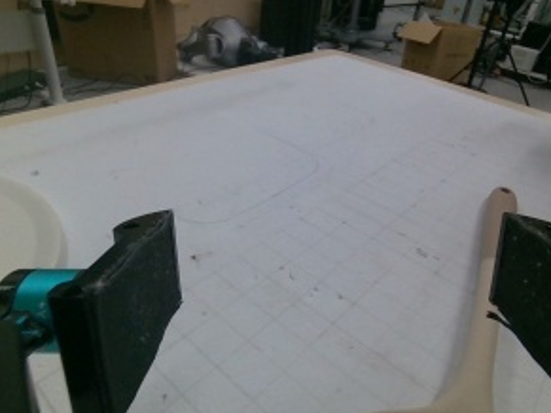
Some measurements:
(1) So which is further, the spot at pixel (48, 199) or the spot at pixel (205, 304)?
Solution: The spot at pixel (48, 199).
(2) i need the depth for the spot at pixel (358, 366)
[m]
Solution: About 0.195m.
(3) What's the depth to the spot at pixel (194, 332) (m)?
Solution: About 0.205m.
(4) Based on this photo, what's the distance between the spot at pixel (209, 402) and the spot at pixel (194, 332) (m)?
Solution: About 0.038m.
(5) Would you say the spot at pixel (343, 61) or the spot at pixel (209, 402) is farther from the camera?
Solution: The spot at pixel (343, 61).
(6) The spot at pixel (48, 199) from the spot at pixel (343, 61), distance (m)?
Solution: About 0.506m.
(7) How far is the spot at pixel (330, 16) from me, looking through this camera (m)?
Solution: About 3.694m.
